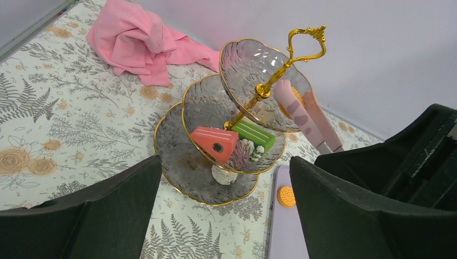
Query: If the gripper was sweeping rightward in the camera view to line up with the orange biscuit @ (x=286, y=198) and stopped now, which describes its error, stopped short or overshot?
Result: stopped short
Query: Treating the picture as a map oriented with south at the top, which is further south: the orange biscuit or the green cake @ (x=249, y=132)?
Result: the green cake
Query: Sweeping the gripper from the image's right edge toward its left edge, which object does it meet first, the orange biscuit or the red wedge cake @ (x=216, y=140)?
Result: the orange biscuit
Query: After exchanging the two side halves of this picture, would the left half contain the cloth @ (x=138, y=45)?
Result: no
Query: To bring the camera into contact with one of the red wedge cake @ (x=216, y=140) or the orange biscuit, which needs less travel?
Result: the red wedge cake
